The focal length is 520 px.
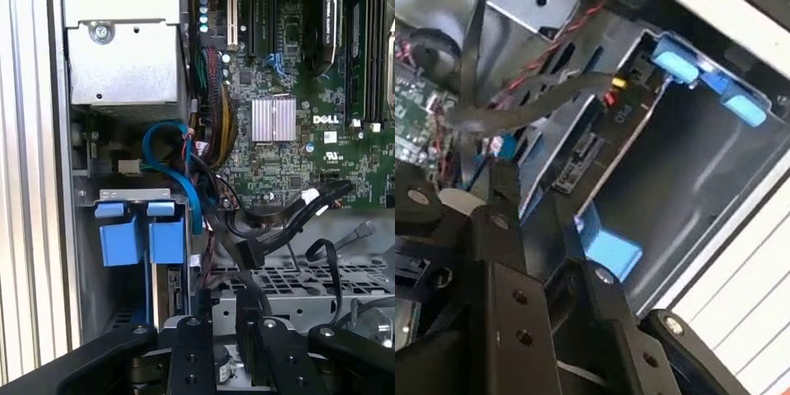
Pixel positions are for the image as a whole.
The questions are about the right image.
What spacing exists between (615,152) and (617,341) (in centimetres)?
11.9

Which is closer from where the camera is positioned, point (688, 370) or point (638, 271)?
point (688, 370)

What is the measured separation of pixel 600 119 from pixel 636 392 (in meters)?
0.127

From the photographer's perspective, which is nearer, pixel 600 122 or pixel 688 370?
pixel 688 370

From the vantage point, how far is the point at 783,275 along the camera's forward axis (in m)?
0.446

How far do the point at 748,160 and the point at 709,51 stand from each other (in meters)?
0.052

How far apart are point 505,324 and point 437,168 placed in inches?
9.50

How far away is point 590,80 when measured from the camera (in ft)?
0.600

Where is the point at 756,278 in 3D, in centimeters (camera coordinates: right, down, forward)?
(13.1, 6.6, 44.2)

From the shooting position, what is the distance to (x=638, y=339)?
9.9 cm

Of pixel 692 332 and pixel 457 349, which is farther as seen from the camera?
pixel 692 332

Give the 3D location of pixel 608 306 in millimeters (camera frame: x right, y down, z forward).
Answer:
(3, 23, 112)

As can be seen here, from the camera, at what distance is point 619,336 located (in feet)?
0.317

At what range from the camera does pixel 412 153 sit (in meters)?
0.321

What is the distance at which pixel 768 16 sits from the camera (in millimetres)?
177

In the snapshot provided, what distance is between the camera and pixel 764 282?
0.447 m

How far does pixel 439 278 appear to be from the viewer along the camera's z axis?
106 millimetres

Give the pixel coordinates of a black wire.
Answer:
[539,106]
